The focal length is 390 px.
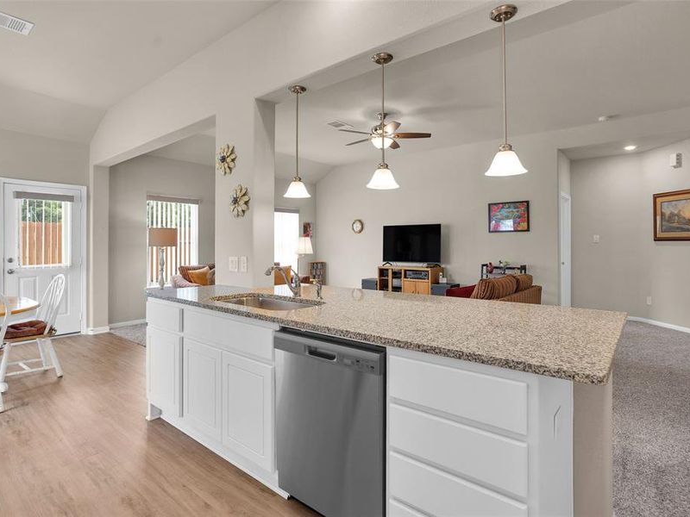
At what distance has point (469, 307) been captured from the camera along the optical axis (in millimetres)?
2004

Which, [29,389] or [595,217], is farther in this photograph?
[595,217]

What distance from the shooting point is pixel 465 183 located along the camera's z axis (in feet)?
20.4

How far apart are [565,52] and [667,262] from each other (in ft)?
12.8

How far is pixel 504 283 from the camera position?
345 centimetres

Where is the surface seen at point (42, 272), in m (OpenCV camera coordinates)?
(-3.88, 0.18, 5.18)

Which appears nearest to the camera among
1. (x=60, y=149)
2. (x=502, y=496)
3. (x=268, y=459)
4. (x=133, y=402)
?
(x=502, y=496)

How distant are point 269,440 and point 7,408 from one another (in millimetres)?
2368

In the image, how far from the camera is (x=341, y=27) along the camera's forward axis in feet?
7.87

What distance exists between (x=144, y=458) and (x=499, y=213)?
5307 millimetres

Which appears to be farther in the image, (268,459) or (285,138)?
(285,138)

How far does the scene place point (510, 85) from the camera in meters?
3.87

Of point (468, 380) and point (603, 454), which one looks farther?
point (603, 454)

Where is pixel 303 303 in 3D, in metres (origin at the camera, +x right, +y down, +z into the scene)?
(-0.25, 0.27, 2.38)

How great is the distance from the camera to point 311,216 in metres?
8.45

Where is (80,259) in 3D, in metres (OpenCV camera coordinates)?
(-3.59, 0.02, 5.47)

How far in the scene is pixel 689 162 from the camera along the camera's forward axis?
5047mm

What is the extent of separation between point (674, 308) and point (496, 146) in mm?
3338

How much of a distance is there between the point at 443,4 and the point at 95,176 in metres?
5.20

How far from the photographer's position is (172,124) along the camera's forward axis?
12.6 feet

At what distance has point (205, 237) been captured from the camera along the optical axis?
22.0ft

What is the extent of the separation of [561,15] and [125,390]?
397 centimetres

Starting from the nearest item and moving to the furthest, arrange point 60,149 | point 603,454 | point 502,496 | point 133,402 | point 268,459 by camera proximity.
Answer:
point 502,496
point 603,454
point 268,459
point 133,402
point 60,149
